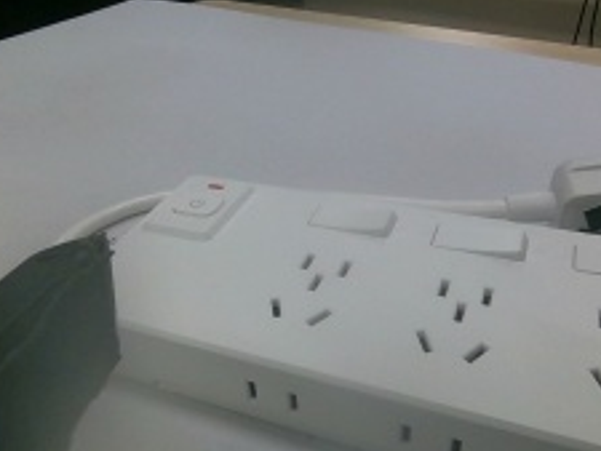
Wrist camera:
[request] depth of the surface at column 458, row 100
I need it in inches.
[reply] around 13.9in
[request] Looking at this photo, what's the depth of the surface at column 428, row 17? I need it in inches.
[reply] around 61.8in
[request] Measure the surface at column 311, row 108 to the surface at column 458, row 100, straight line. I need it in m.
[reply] around 0.090m
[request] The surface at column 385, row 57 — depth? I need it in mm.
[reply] around 428mm
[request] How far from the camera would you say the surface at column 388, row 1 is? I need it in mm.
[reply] around 1610mm
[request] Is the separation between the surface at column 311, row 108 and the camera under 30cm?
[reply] nope
